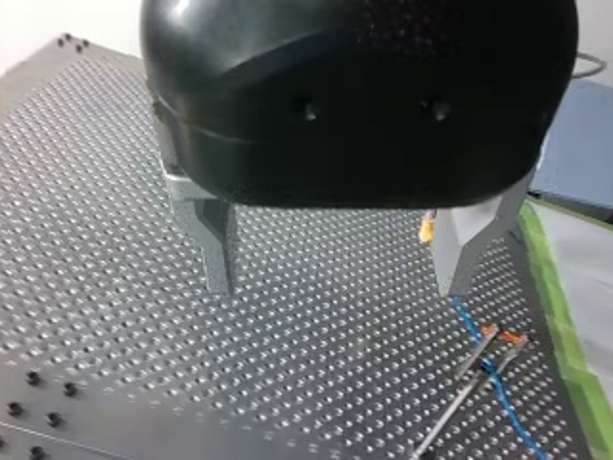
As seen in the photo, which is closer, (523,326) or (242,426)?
(242,426)

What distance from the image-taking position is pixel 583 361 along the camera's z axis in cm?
71.9

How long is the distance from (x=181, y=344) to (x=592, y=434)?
442 mm

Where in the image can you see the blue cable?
(504, 401)

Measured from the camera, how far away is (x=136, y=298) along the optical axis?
0.570 metres

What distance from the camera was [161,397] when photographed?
19.19 inches

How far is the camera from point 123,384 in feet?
1.596

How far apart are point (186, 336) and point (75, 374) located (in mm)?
106

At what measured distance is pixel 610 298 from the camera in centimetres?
87.5

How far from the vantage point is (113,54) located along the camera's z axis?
3.251 ft

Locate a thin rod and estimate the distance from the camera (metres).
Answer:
(453,407), 0.485 metres

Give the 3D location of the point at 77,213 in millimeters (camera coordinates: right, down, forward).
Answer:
(-253, -18, 641)

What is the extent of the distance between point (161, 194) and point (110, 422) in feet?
1.081

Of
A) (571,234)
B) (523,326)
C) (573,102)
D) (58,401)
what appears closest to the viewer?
(58,401)

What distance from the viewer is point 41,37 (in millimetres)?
1514

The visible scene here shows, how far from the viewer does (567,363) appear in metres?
0.707

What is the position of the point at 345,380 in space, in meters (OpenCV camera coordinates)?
(0.039, 0.148, 0.568)

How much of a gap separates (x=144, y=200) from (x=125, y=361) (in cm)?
24.7

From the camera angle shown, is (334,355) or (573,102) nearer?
(334,355)
